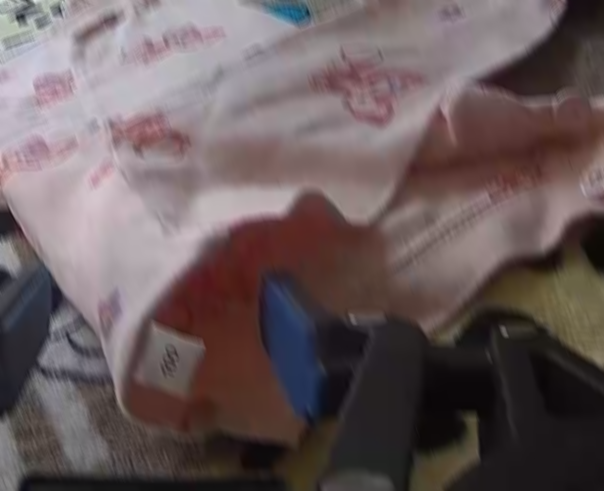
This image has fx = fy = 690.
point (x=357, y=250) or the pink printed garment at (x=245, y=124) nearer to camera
Point (x=357, y=250)
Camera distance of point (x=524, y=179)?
0.198 m
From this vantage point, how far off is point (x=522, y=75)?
0.246 m
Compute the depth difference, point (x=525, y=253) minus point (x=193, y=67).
-0.122 m
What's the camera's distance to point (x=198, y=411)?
0.152 m
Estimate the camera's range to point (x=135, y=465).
0.165 m
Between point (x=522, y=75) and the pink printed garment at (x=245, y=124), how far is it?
0.106 m
